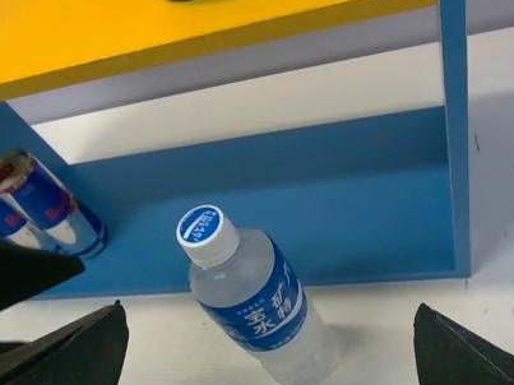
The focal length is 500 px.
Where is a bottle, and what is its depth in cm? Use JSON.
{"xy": [248, 288], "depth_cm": 29.8}
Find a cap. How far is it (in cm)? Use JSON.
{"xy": [205, 233], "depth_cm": 27.5}
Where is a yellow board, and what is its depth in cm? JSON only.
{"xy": [1, 27], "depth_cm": 33.1}
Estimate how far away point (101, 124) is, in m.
0.723
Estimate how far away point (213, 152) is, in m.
0.603
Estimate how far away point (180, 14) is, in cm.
26.7
